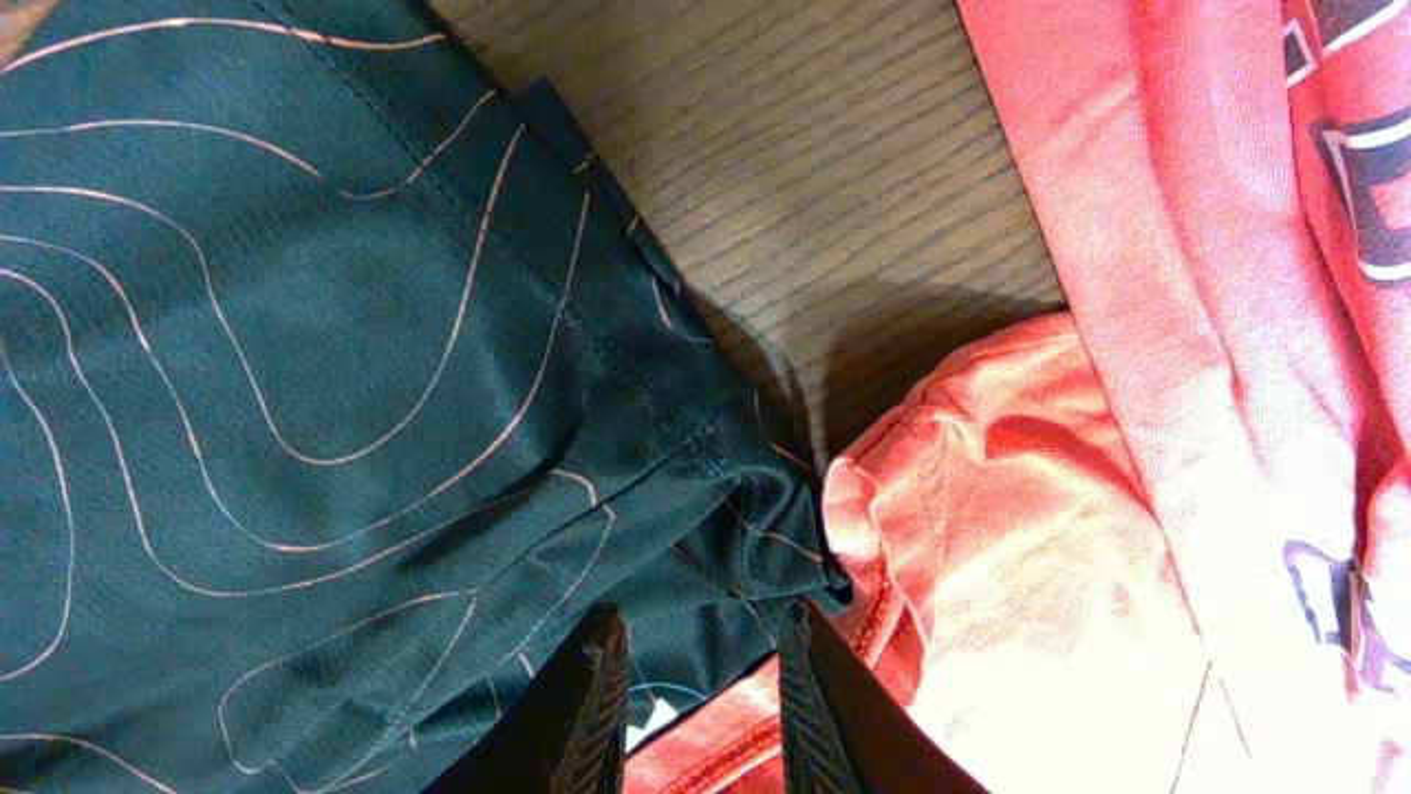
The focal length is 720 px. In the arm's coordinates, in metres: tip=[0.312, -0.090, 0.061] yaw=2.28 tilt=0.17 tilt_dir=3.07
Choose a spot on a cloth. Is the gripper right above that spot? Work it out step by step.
Cloth: pixel (389, 431)
Spot straight below the gripper: (666, 475)
Gap right in the picture ≈ -0.058 m
Gap up in the picture ≈ 0.008 m
Picture right, in the arm's axes = (cos(yaw), sin(yaw)) = (cos(2.28), sin(2.28)) = (-0.651, 0.759)
Picture up, in the arm's axes = (-sin(yaw), cos(yaw)) = (-0.759, -0.651)
Move = gap right × picture right + gap up × picture up = -0.058 × (-0.651, 0.759) + 0.008 × (-0.759, -0.651) = (0.032, -0.049) m
Goal = tip + move = (0.312, -0.090) + (0.032, -0.049) = (0.344, -0.139) m
Length of the move = √(0.032² + (-0.049)²) = 0.059 m
Lined up (within 0.02 m)? 0.059 ≥ 0.02, so no
